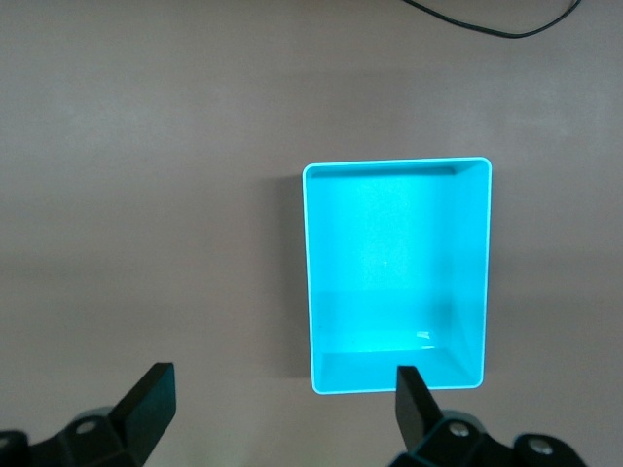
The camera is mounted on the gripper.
Tell me how far into the scene the bin at pixel x=389, y=272 sits, measured from the camera. (Unit: cm)
About 60.3 centimetres

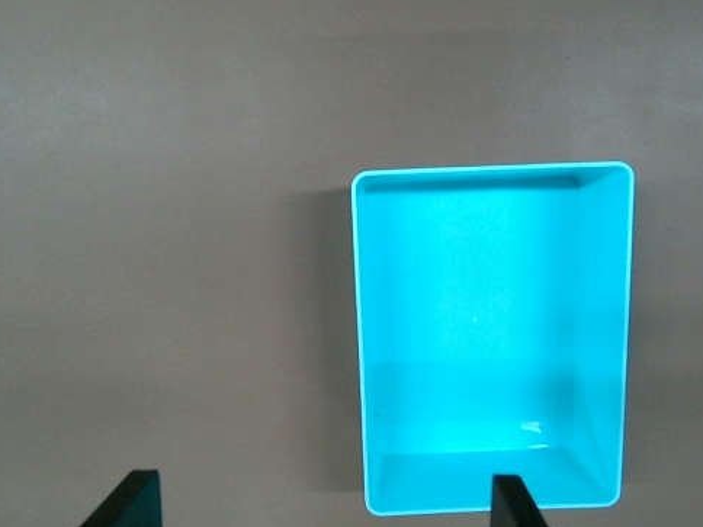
Tell me how far into the scene the surface at x=507, y=420 sits, measured from the camera. (Unit: cm)
About 61.1 centimetres

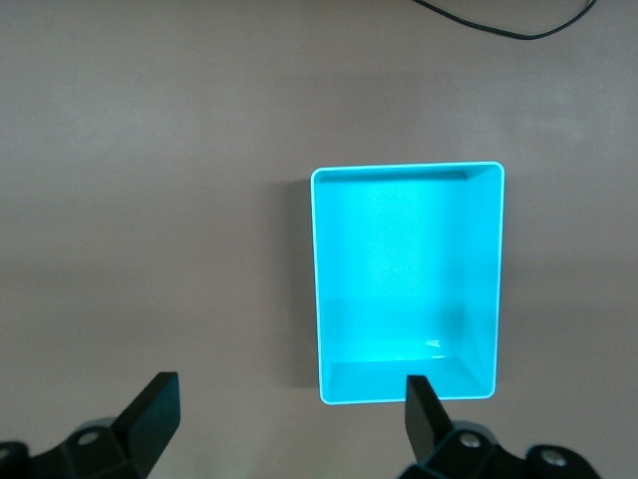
Tell me how far into the scene the surface at x=356, y=437 sits, measured from the camera. (Unit: cm)
About 65.1 centimetres

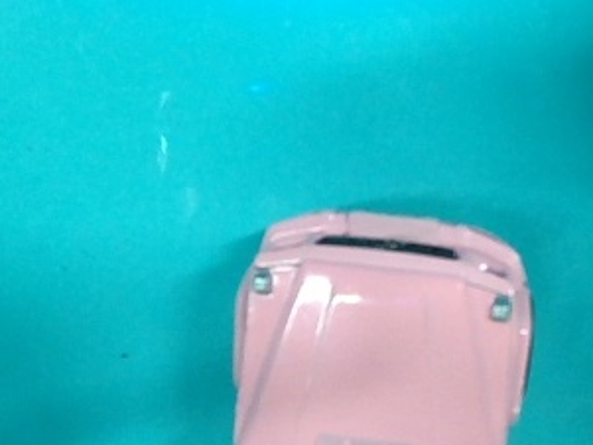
Tell me how far into the scene the pink jeep toy at pixel x=377, y=404 sits, measured from the camera. (Unit: cm)
About 13.4 centimetres

